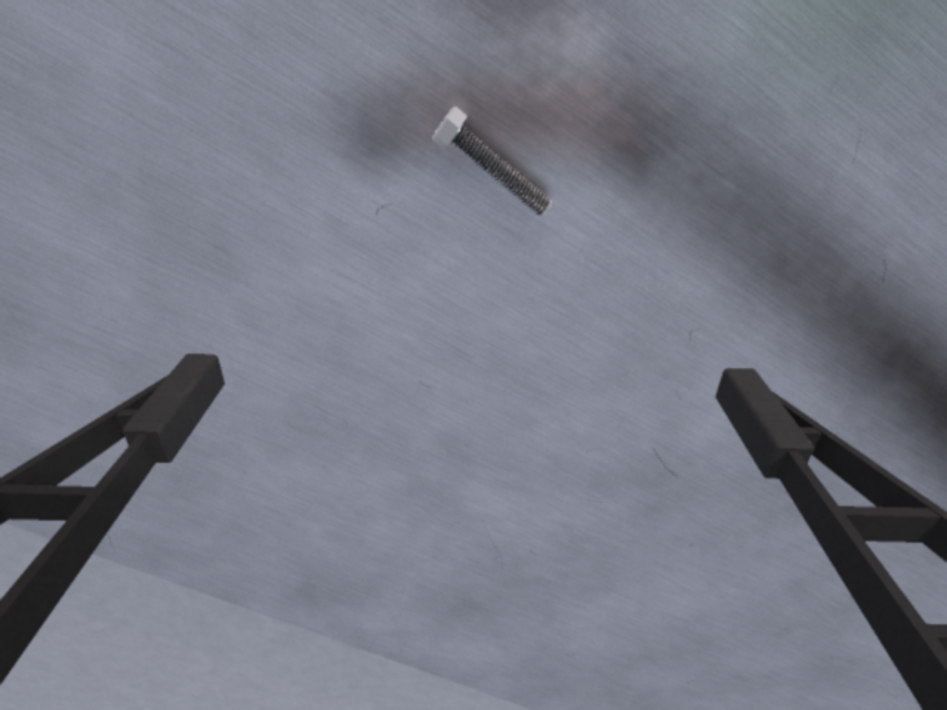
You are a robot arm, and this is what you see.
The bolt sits 0.070 m from the gripper's fingertips.
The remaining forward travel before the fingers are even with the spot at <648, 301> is 0.071 m.
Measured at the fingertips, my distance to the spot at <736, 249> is 0.105 m.
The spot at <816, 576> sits 0.235 m from the gripper's fingertips.
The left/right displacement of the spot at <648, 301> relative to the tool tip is 0.057 m to the right.
